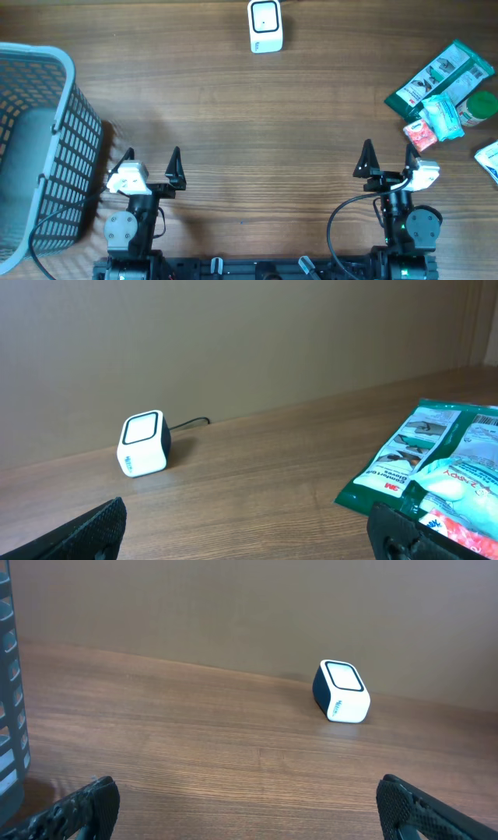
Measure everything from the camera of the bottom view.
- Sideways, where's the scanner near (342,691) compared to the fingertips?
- 175 millimetres to the right.
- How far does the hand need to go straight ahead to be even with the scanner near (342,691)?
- 368 millimetres.
